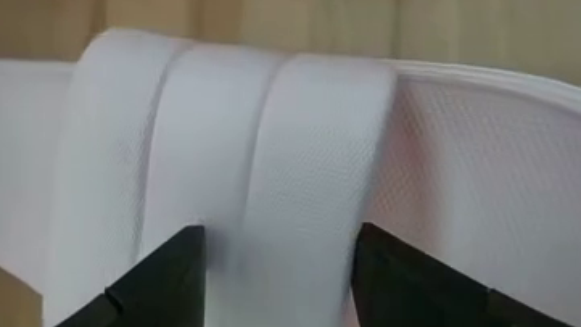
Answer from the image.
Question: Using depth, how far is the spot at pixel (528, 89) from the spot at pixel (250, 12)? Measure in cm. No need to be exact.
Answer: 9 centimetres

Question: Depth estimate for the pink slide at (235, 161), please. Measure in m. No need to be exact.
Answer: 0.11 metres

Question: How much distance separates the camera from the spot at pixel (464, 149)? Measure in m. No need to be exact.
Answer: 0.12 metres

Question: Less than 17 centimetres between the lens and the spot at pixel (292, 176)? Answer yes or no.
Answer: Yes

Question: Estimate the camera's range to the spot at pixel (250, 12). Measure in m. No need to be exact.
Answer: 0.17 metres

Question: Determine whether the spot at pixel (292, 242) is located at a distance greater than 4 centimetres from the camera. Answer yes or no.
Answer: Yes

